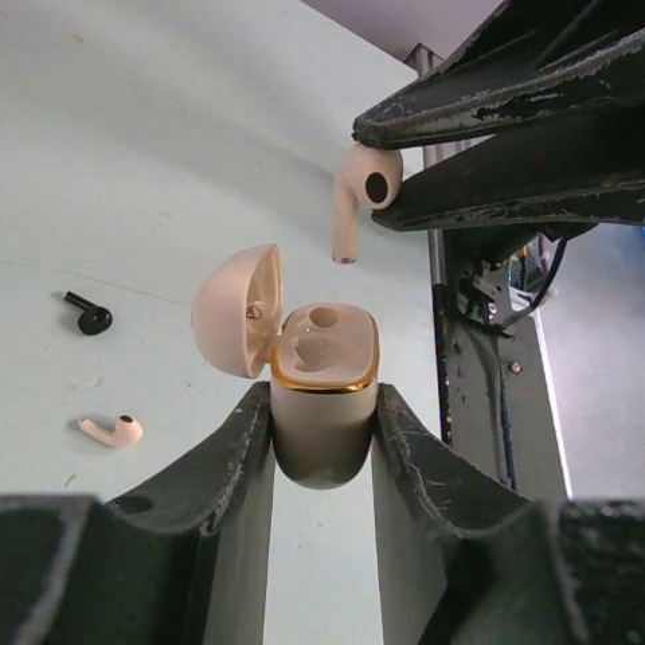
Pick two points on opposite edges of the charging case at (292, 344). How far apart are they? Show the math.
True size ≈ 5.1 cm
Opposite edges: (231, 256), (367, 452)
Size in pixels = √((367 − 231)² + (452 − 256)²) = 239 px
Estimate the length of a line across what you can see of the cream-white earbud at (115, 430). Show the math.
True size ≈ 2.8 cm
Opposite edges: (87, 434), (142, 428)
Size in pixels = √((142 − 87)² + (434 − 428)²) = 55 px
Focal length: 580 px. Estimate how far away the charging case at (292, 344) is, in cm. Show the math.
Depth = focal length × true size / size in pixels = 580 × 5.1 / 239 = 12.4 cm
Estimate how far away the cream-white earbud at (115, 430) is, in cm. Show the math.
Depth = focal length × true size / size in pixels = 580 × 2.8 / 55 = 29.5 cm
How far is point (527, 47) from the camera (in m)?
0.129
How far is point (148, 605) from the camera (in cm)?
5.3
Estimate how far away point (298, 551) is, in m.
0.331
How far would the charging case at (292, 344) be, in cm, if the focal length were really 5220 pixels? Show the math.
Depth = focal length × true size / size in pixels = 5220 × 5.1 / 239 = 111.4 cm
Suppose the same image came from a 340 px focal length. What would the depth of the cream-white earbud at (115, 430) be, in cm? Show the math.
Depth = focal length × true size / size in pixels = 340 × 2.8 / 55 = 17.3 cm
